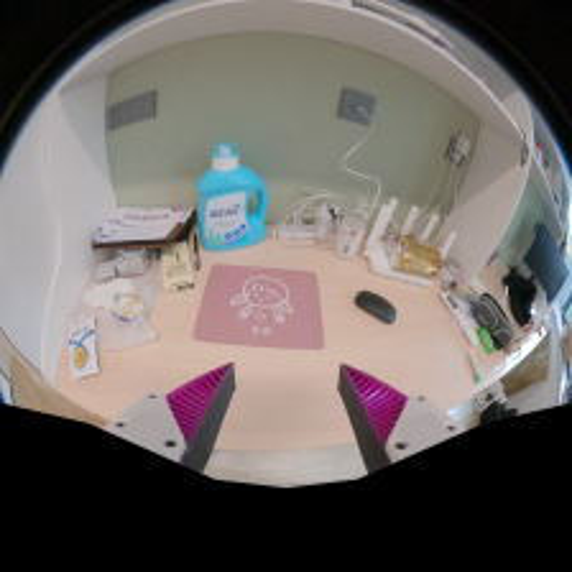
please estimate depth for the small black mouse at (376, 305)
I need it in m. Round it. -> About 0.49m
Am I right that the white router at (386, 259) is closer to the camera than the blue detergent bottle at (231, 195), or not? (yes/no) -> No
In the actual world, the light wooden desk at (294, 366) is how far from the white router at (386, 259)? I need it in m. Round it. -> About 0.40m
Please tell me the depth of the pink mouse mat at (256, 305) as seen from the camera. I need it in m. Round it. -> About 0.48m
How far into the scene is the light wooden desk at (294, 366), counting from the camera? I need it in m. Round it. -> About 0.39m
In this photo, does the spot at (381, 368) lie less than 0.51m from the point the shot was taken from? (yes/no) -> Yes
